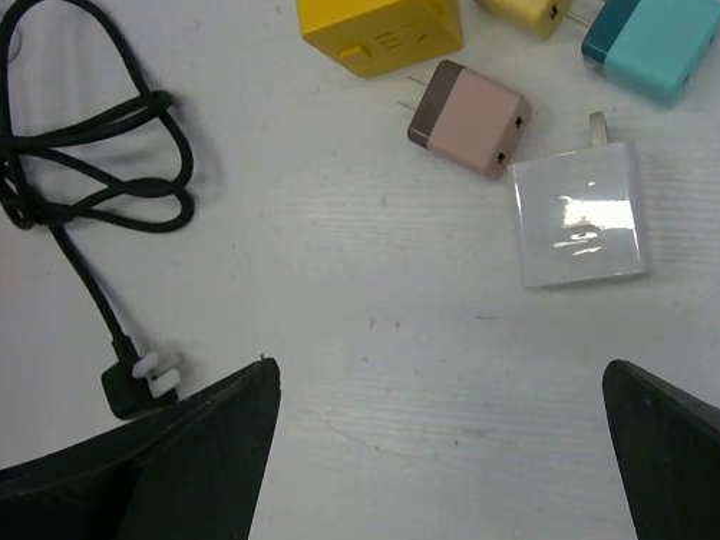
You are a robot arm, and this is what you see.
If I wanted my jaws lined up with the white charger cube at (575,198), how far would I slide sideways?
To be in line with the white charger cube at (575,198), the fingertips should slide 56 mm right.
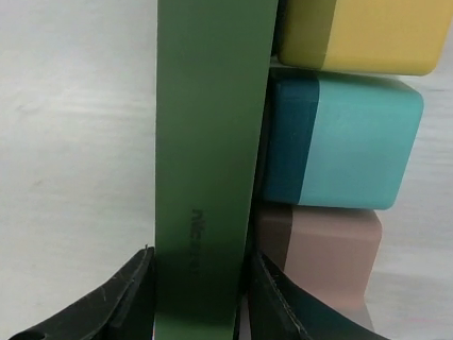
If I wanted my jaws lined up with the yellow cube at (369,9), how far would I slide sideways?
To be in line with the yellow cube at (369,9), the fingertips should slide 42 mm right.
